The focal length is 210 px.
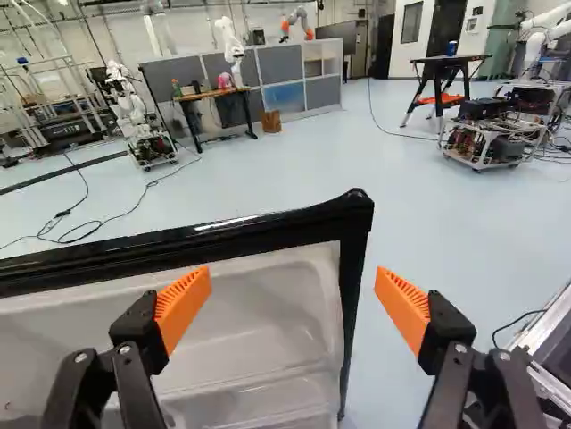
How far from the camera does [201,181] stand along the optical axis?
230.8cm

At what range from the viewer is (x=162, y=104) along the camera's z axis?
2918 mm

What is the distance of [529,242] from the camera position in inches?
47.40

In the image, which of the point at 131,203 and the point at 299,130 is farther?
the point at 299,130

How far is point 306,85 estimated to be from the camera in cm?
387.0

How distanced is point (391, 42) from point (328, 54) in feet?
17.247

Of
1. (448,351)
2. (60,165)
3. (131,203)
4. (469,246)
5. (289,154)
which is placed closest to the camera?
(448,351)

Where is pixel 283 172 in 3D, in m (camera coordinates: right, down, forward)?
(-0.119, -0.549, 2.271)

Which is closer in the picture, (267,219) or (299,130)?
(267,219)

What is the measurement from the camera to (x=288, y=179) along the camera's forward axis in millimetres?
2137

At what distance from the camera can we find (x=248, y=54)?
3201mm

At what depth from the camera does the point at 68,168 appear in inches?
126.81

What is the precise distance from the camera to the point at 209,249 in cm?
20.1

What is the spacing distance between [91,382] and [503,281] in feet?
4.847

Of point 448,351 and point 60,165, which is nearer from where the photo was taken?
point 448,351

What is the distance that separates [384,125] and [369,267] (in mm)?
2889

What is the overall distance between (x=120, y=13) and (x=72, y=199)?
6.205m

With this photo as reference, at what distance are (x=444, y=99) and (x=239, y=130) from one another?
301.9cm

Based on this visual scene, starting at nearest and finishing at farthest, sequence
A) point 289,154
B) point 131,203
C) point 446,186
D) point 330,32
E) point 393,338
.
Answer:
point 393,338 < point 446,186 < point 131,203 < point 289,154 < point 330,32

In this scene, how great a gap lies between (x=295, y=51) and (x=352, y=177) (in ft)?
9.571

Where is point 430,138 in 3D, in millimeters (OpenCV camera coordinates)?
(1709, -1074, 2648)

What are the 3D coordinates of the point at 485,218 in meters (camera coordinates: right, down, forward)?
(1.282, -0.041, 1.405)

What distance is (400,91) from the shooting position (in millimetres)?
5427
